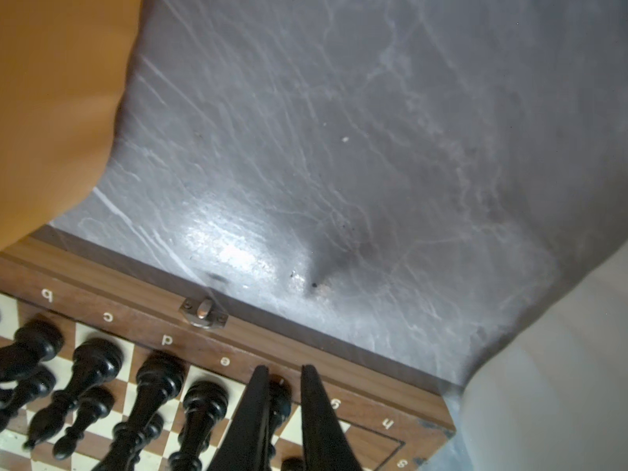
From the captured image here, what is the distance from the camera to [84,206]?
0.314 feet

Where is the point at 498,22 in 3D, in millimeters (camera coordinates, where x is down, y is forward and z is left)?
(-54, 76, -49)

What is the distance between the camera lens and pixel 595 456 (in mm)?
79

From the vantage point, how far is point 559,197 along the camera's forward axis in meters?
0.10

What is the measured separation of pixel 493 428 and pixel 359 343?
0.05m

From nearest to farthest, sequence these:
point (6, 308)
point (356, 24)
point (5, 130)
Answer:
point (5, 130) < point (356, 24) < point (6, 308)

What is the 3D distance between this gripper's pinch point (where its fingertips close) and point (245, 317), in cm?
3.4

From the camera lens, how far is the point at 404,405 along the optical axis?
4.86 inches

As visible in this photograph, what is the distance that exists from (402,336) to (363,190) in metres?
0.07

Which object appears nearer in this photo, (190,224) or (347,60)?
(347,60)

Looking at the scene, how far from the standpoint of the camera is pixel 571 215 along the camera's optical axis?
100 millimetres

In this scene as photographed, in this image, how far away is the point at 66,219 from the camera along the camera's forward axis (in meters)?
0.10

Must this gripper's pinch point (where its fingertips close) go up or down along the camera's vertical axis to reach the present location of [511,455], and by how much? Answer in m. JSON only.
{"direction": "down", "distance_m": 0.019}

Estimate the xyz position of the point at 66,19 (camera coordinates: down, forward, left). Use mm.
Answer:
(-37, 43, 45)

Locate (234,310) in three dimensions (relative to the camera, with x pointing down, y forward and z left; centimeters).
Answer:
(3.2, 11.7, 3.7)

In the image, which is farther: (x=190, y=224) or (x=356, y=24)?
(x=190, y=224)

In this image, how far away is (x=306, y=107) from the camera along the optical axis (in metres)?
0.08

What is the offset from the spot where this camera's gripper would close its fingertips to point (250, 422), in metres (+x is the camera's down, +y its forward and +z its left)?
(-0.004, -0.028, 0.004)

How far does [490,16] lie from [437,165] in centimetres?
3.8

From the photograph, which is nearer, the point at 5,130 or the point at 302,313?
the point at 5,130

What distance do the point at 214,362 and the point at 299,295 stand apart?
1.78 inches

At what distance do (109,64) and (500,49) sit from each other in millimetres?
105

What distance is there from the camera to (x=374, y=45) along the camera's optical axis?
77 millimetres

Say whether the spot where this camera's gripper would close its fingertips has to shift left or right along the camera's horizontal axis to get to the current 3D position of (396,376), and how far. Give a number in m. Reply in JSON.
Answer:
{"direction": "right", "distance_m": 0.050}

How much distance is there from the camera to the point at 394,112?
85mm

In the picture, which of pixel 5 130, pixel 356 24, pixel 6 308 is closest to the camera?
pixel 5 130

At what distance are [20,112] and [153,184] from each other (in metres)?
0.05
